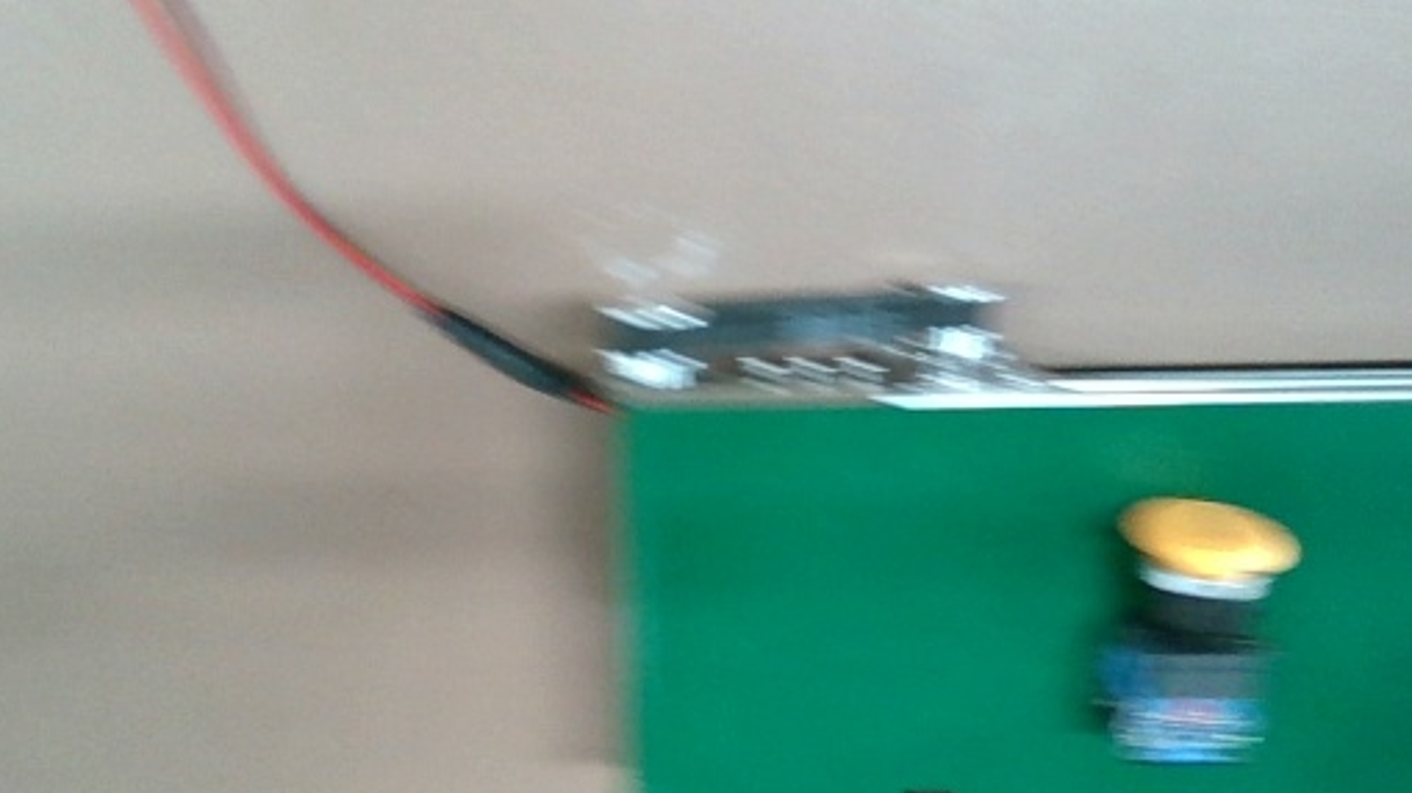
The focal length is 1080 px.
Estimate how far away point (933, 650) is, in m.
0.342
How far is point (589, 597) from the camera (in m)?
0.411
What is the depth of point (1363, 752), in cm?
35.8
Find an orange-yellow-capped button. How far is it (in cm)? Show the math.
Location: (1199, 539)
Endpoints: (1127, 539), (1296, 539)
Apparent span = 1296 - 1127 = 169 px
True span ~ 5.5 cm
Depth = focal length * true span / apparent span = 1080 * 5.5 / 169 = 35.1 cm
